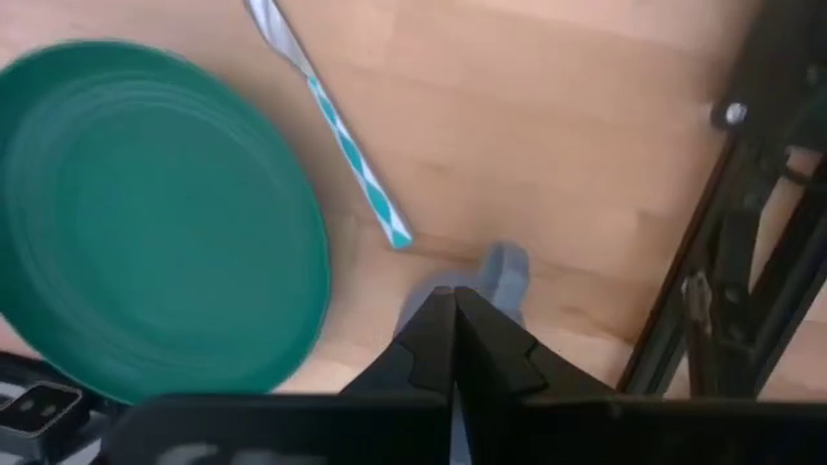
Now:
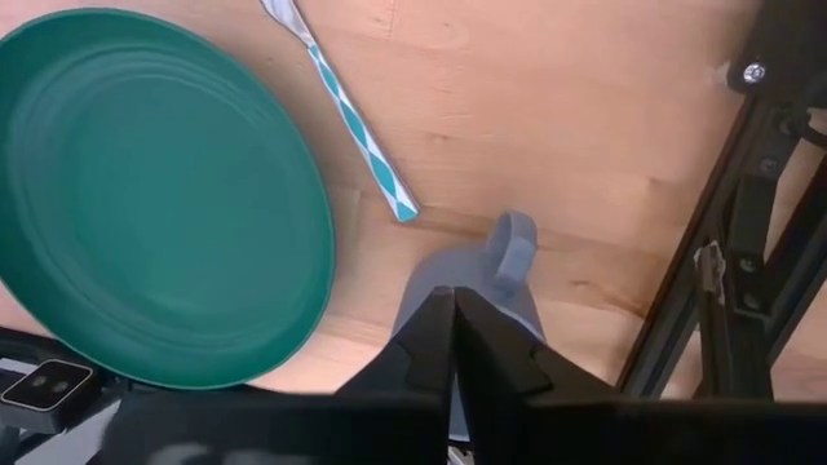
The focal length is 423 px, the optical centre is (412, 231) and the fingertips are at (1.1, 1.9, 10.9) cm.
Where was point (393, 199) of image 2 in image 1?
[388, 227]
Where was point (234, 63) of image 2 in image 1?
[236, 96]
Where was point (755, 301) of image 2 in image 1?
[740, 332]
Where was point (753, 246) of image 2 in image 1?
[738, 276]
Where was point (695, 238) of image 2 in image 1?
[682, 267]
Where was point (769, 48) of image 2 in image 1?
[750, 90]
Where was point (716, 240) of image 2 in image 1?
[702, 272]
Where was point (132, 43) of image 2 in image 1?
[135, 73]
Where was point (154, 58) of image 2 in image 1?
[156, 88]
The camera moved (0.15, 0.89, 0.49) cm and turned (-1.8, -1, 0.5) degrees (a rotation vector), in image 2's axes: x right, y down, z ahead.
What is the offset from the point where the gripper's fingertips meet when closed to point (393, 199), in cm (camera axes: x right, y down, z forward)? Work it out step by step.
Same point in image 1: (388, 227)
Lens distortion: small
Without the rotation = (388, 227) rotated by (1.8, 1, -0.5) degrees = (395, 214)
Disparity in y = 214 - 199 = 15 px
Pixels from centre = 214 - 231 = -17 px
Depth = (focal length · move down - pixels from centre · move ahead) / disparity = (423 · 0.89 - (-17) · 0.49) / 15 = (376.47 - (-8.33)) / 15 = 384.8 / 15 = 25.7 cm
Right of the camera = (x - centre x) · depth / focal length = (393 - 412) · 25.7 / 423 = -1.2 cm
Down from the camera = (y - centre y) · depth / focal length = (199 - 231) · 25.7 / 423 = -1.9 cm
Offset = (right, down, depth) - fingertips = (-1.2, -1.9, 25.7) - (1.1, 1.9, 10.9) = (-2.3, -3.8, 14.8) cm
Between the fingers? no
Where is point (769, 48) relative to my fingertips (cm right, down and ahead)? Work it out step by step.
Same point in image 1: (750, 90)
Lens distortion: small
Without the rotation = (750, 90) rotated by (1.8, 1, -0.5) degrees = (765, 70)
Disparity in y = 70 - 48 = 22 px
Pixels from centre = 70 - 231 = -161 px
Depth = (focal length · move down - pixels from centre · move ahead) / disparity = (423 · 0.89 - (-161) · 0.49) / 22 = (376.47 - (-78.89)) / 22 = 455.36 / 22 = 20.7 cm
Right of the camera ≈ 17.7 cm
Down from the camera ≈ -9.1 cm
Offset = (right, down, depth) - fingertips = (17.7, -9.1, 20.7) - (1.1, 1.9, 10.9) = (16.6, -11.0, 9.8) cm
Between the fingers? no
